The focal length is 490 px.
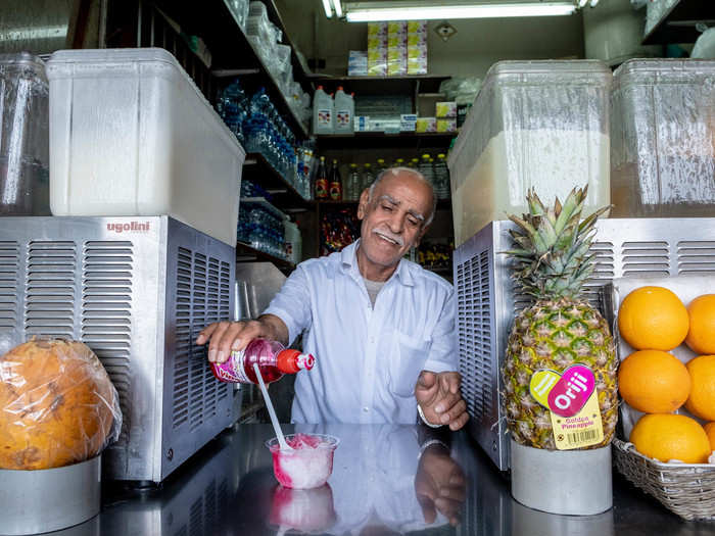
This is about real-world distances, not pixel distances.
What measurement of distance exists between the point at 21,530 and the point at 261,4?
297 centimetres

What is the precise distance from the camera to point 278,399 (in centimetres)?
218

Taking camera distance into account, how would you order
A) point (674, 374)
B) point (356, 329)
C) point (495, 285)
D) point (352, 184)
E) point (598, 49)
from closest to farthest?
point (674, 374)
point (495, 285)
point (356, 329)
point (598, 49)
point (352, 184)

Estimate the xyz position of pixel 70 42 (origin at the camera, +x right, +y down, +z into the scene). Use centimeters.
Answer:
(-96, -75, 163)

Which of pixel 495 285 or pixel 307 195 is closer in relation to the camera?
pixel 495 285

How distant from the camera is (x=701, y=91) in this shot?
3.39 ft

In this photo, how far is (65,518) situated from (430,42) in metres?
4.63

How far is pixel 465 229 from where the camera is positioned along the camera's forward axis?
131cm

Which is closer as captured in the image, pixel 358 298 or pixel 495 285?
pixel 495 285

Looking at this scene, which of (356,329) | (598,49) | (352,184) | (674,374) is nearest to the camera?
(674,374)

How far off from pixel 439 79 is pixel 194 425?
3.71 meters

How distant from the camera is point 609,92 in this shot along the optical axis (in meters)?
1.06

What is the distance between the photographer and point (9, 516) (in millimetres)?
626

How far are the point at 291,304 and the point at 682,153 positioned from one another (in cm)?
126

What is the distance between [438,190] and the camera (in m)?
4.00

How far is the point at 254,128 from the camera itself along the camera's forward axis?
2766mm

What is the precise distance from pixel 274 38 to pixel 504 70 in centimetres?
251

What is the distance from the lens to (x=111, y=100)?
88 cm

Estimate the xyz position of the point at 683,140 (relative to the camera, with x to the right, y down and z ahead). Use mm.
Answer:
(690, -270, 1031)

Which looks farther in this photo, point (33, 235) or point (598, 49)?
point (598, 49)

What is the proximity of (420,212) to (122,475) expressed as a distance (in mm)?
1376

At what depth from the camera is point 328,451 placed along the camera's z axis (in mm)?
831

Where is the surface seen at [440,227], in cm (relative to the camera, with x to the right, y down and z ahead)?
(71, -35, 418)
